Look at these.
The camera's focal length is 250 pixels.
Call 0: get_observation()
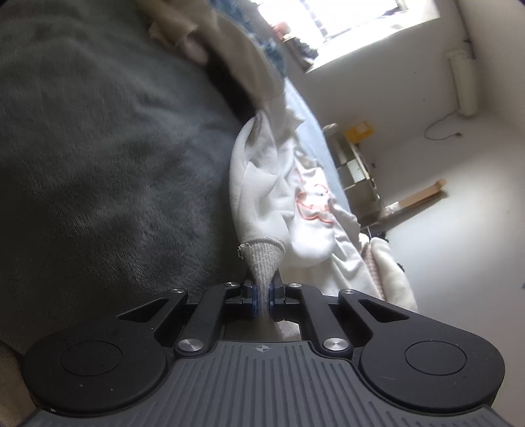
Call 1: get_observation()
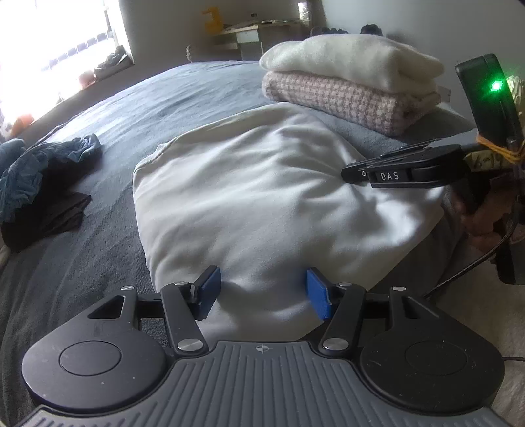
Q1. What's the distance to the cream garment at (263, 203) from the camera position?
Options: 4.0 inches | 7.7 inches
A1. 7.7 inches

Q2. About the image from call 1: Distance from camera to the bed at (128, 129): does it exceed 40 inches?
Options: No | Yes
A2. No

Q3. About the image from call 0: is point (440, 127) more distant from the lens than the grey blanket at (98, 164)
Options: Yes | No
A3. Yes

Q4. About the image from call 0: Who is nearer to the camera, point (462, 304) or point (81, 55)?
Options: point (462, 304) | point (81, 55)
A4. point (81, 55)

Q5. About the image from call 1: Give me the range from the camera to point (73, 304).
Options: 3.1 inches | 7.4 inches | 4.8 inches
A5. 7.4 inches

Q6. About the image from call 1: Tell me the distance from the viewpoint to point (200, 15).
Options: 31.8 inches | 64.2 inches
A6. 64.2 inches

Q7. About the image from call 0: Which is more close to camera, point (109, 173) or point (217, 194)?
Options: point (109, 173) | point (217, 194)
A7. point (109, 173)

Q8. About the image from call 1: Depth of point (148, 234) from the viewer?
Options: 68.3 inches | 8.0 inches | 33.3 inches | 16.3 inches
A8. 8.0 inches

